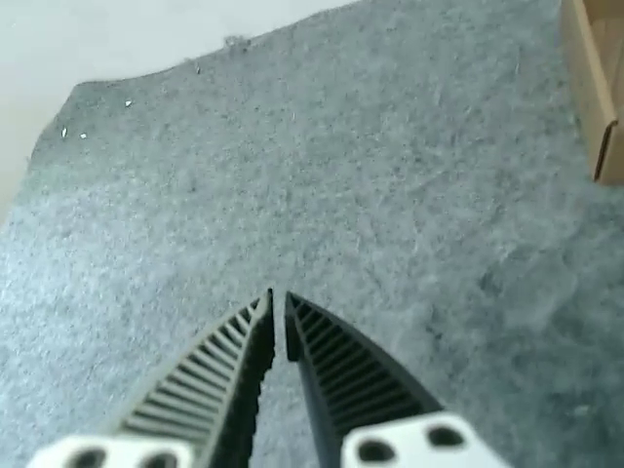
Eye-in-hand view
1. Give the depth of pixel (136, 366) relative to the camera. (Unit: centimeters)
30.0 centimeters
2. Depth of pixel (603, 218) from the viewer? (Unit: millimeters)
247 millimeters
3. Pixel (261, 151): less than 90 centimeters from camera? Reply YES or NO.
YES
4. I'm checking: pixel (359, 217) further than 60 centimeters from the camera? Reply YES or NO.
NO
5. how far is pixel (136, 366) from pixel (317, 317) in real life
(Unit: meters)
0.229 meters
